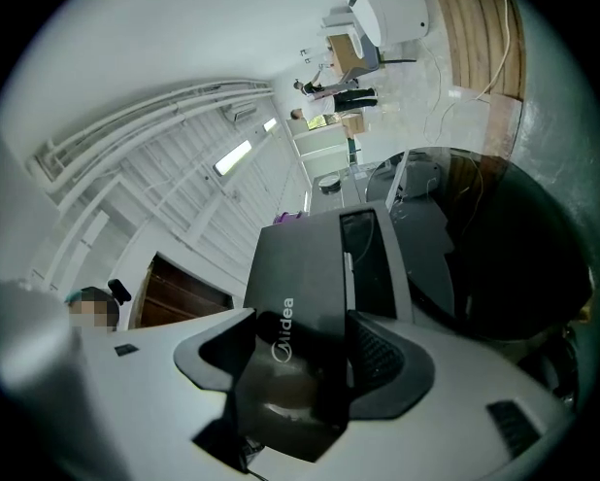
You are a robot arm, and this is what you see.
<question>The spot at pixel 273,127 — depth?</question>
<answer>386.3 cm</answer>
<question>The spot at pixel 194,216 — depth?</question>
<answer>172.6 cm</answer>
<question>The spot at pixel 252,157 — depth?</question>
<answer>275.0 cm</answer>
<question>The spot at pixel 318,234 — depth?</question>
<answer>12.4 cm</answer>
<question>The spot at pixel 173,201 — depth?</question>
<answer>144.2 cm</answer>
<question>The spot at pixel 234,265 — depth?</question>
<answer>230.8 cm</answer>
